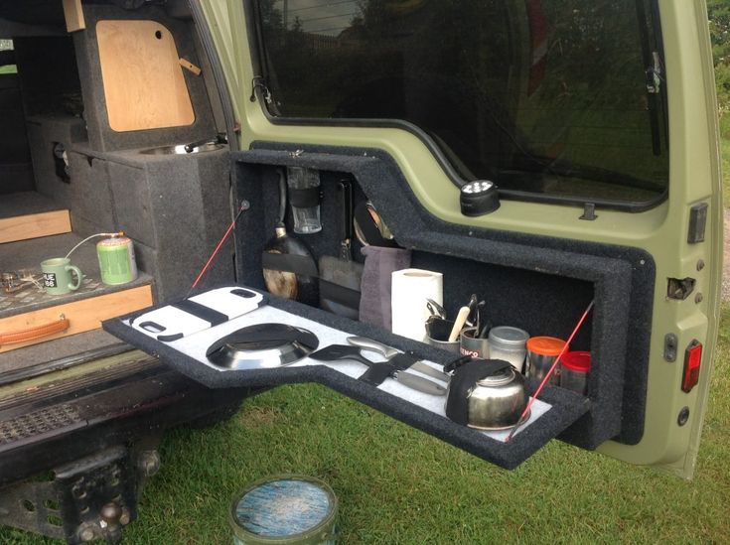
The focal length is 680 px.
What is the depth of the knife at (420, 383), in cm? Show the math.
Opposite edges: (393, 374), (445, 393)
Real size across the line of sight ≈ 11.8 cm
Size in the image = √((445 - 393)² + (393 - 374)²) = 55 px
Distance from the camera = focal length × real size / size in the image = 680 × 11.8 / 55 = 145.9 cm
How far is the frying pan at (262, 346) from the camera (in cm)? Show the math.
Opposite edges: (206, 350), (318, 342)
Real size across the line of sight ≈ 26.7 cm
Size in the image = √((318 - 206)² + (350 - 342)²) = 112 px
Distance from the camera = focal length × real size / size in the image = 680 × 26.7 / 112 = 162.1 cm
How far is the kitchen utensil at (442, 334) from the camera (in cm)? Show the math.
Opposite edges: (429, 317), (458, 353)
Real size across the line of sight ≈ 11.6 cm
Size in the image = √((458 - 429)² + (353 - 317)²) = 46 px
Distance from the camera = focal length × real size / size in the image = 680 × 11.6 / 46 = 171.5 cm
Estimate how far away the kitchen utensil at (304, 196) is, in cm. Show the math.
Opposite edges: (302, 167), (306, 235)
Real size across the line of sight ≈ 21.0 cm
Size in the image = √((306 - 302)² + (235 - 167)²) = 68 px
Distance from the camera = focal length × real size / size in the image = 680 × 21.0 / 68 = 210.0 cm
